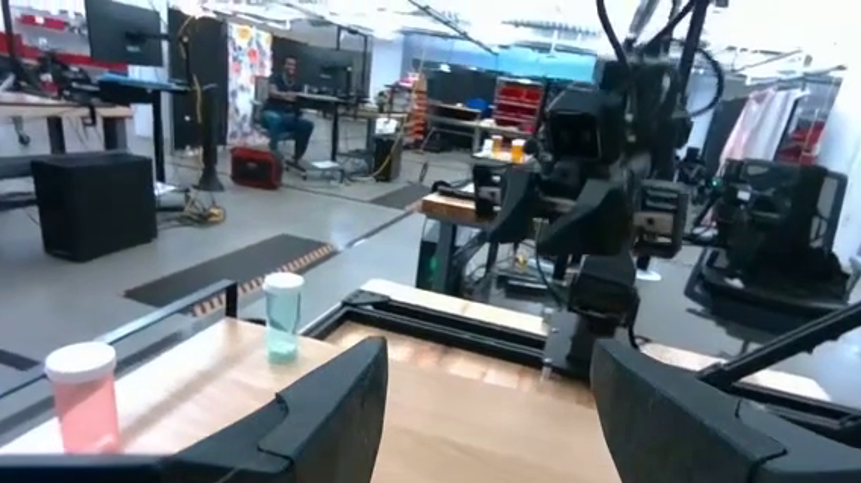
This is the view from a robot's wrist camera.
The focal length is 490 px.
Q: Quick check: fingertips to the pink vial, along the approach axis, how far? Give it in centimeters. Number only.
A: 10.1
Q: How far to the side of the end effector does the pink vial lie? Give it in centimeters. Number only. Positive means right.
A: -18.5
Q: Along the gripper frame's vertical axis, how far is the pink vial from where the gripper points? Give it in centimeters. Number only. Positive means up.
A: -6.0
